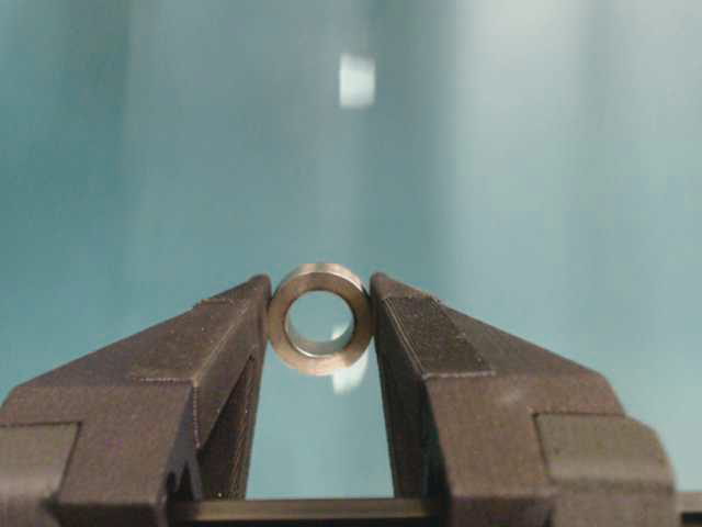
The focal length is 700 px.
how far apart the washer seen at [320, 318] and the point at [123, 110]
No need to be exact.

10 cm

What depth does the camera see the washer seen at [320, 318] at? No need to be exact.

24 cm

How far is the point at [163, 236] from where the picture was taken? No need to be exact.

24 cm

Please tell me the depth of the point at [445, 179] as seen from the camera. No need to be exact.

25 cm

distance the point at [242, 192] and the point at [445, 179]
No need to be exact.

7 cm

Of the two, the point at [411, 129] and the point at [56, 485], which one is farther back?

the point at [411, 129]

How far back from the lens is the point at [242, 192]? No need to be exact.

24 cm

